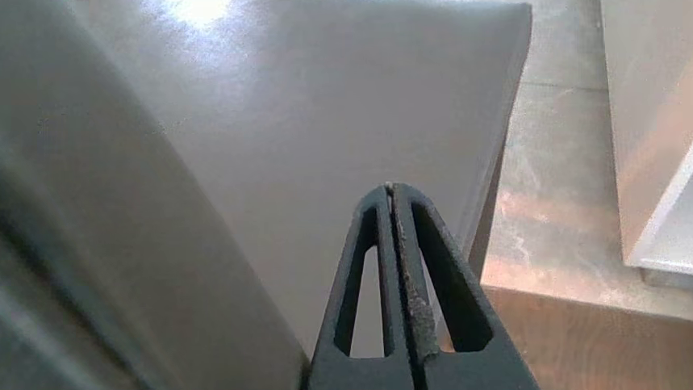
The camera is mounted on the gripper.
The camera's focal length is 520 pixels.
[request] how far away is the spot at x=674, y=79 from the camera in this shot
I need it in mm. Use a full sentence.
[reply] Relative to the camera, the spot at x=674, y=79 sits at a depth of 712 mm.
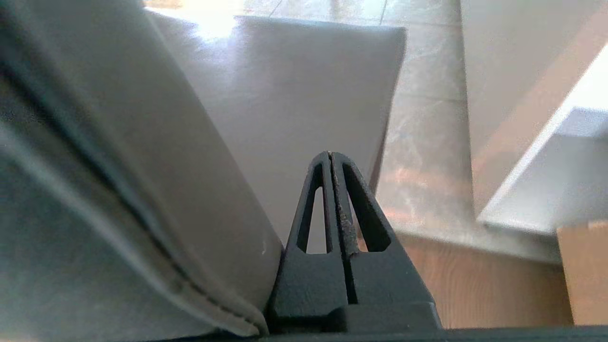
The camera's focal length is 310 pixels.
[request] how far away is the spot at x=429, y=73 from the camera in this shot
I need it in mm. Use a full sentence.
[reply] Relative to the camera, the spot at x=429, y=73 sits at a depth of 1302 mm.
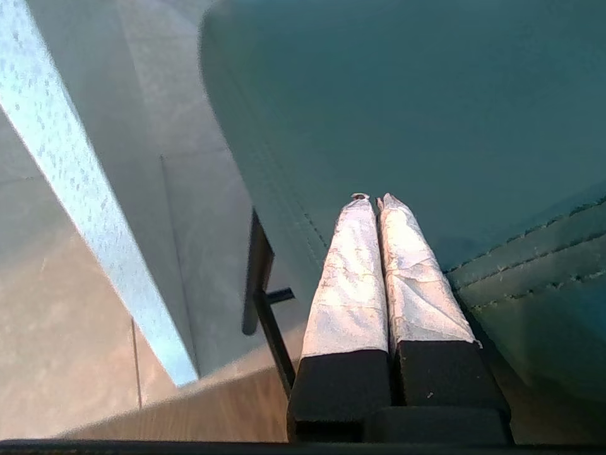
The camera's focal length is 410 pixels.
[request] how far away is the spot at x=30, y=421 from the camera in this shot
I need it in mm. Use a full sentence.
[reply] Relative to the camera, the spot at x=30, y=421 sits at a depth of 681 mm.
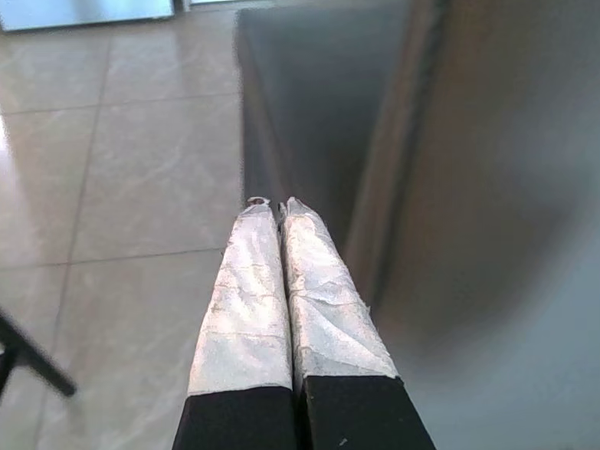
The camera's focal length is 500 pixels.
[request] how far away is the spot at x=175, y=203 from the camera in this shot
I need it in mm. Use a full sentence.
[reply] Relative to the camera, the spot at x=175, y=203 sits at a depth of 1102 mm.
